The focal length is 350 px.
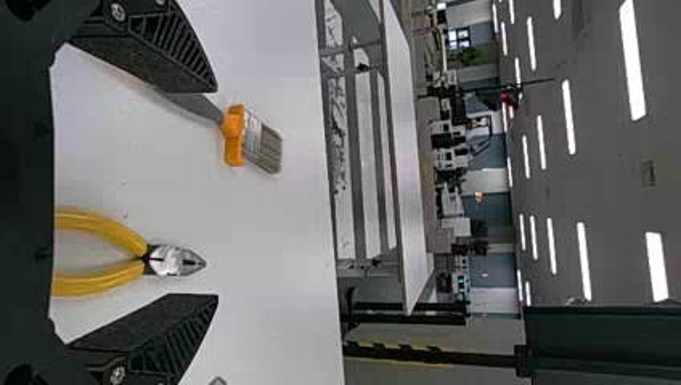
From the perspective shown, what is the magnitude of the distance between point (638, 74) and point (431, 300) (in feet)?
18.71

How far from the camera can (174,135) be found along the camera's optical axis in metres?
0.30

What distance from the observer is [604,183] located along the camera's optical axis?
15.298ft

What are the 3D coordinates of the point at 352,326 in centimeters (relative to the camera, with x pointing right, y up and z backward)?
(5.1, -104.0, -266.6)

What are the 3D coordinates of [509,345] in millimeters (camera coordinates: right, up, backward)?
(1095, -1035, -2312)

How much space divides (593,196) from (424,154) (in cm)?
326.2

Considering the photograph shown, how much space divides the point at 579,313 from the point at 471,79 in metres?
12.27

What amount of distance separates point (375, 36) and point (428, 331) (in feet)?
11.47

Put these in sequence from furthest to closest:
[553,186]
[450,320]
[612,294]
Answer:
[553,186] > [612,294] > [450,320]

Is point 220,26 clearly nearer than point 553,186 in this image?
Yes

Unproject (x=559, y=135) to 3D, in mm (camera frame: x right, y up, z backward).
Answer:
(4114, 1069, -6667)

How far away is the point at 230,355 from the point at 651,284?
4.70 m

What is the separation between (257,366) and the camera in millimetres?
381

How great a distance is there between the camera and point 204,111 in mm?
317

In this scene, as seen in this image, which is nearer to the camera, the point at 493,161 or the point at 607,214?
the point at 607,214

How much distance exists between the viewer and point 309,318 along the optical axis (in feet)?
1.65

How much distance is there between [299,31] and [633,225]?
4.76 m

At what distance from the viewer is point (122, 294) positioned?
243 millimetres

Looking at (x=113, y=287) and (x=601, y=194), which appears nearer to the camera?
(x=113, y=287)

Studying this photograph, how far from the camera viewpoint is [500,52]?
11.39m

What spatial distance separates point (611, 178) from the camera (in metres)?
4.45

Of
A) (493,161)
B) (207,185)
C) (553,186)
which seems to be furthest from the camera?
(493,161)

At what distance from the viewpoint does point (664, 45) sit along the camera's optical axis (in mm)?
3110
